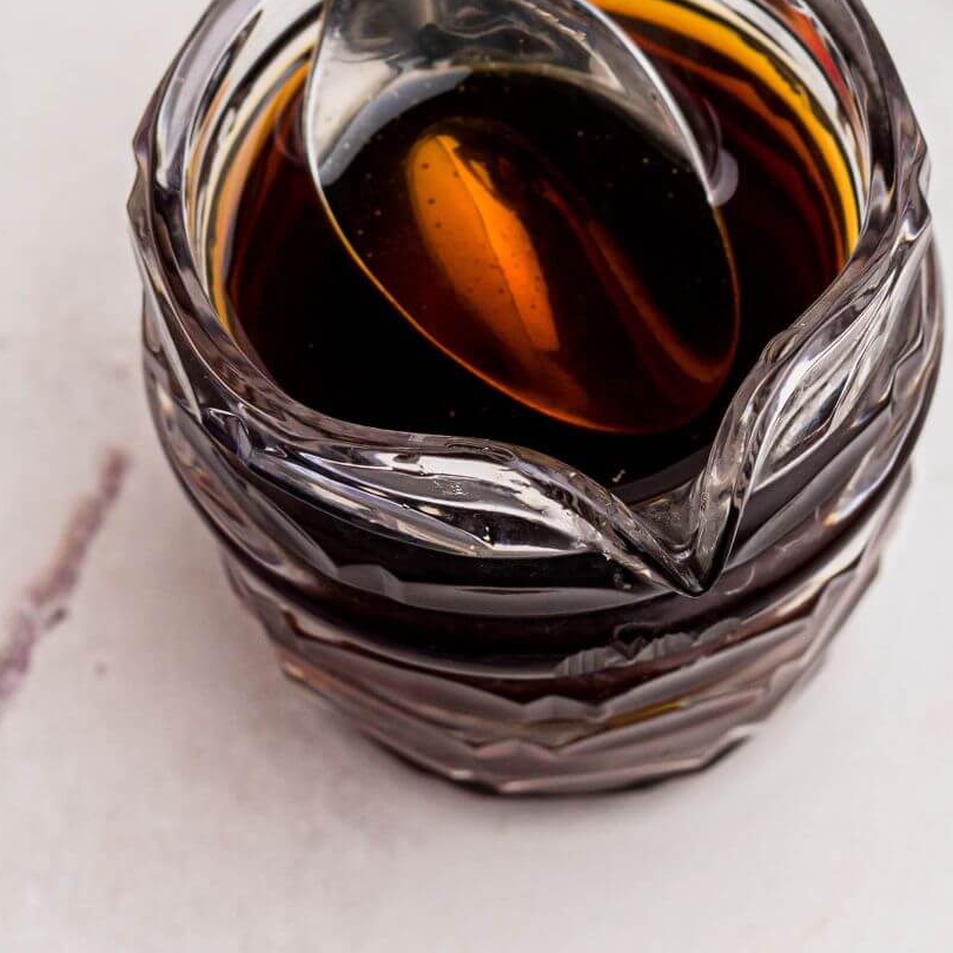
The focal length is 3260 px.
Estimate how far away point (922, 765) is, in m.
0.35
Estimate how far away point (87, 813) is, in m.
0.35
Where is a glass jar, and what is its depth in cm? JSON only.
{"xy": [496, 530], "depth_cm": 29.1}
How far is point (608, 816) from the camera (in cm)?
34.7
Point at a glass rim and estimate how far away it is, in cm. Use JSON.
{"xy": [467, 458], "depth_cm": 28.5}
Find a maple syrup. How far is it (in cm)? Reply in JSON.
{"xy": [543, 255], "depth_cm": 32.1}
